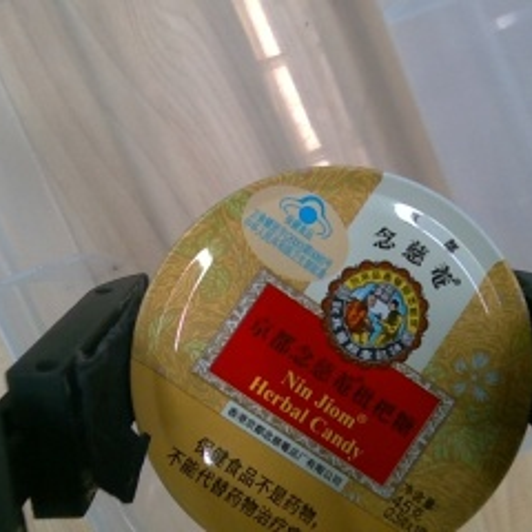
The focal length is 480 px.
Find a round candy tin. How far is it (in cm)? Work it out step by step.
Pixel: (331, 355)
Edges: (134, 348), (530, 348)
Size in the image = 530 - 134 = 396 px
Real size ≈ 6.6 cm
Distance from the camera = focal length · real size / size in the image = 480 · 6.6 / 396 = 8.0 cm
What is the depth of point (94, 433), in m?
0.07
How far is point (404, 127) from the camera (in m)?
0.23
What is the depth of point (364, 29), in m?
0.23
